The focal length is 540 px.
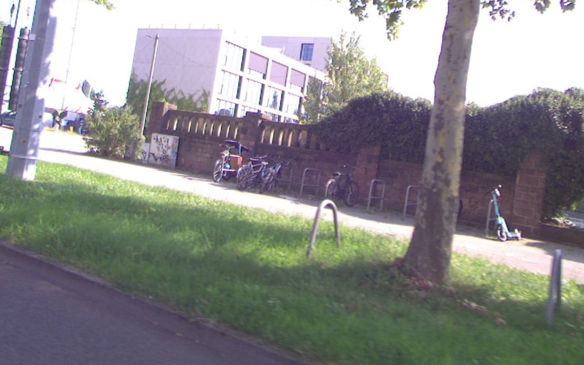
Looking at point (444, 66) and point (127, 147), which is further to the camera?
point (127, 147)

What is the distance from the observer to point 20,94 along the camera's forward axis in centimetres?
1080

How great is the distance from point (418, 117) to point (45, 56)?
9756 mm

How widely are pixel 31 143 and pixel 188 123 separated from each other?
10.4 meters

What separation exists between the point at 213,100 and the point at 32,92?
52.4 metres

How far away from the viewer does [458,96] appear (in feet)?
19.7

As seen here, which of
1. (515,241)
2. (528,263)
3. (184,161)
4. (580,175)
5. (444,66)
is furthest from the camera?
(184,161)

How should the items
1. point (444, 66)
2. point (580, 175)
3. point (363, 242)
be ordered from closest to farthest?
point (444, 66) → point (363, 242) → point (580, 175)

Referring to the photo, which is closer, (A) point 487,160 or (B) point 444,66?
(B) point 444,66

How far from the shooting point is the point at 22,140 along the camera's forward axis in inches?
422

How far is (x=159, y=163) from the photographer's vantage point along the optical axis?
68.2ft

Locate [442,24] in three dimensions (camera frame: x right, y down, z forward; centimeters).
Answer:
(167, -168, 584)

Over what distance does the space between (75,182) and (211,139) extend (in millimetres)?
9475

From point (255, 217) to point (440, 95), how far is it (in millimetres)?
4169

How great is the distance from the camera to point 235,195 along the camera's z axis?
45.0 ft

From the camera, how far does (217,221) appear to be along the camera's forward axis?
25.9 feet

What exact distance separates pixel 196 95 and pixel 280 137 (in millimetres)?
47004

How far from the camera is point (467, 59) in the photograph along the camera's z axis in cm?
598

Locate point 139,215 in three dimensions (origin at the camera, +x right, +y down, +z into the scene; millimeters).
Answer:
(-2086, 429, 7617)

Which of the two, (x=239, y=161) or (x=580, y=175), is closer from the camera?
(x=580, y=175)

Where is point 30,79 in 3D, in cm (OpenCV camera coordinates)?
(-508, -193, 1065)

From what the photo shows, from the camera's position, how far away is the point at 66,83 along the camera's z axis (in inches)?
2499

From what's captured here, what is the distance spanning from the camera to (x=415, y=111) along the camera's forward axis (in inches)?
613
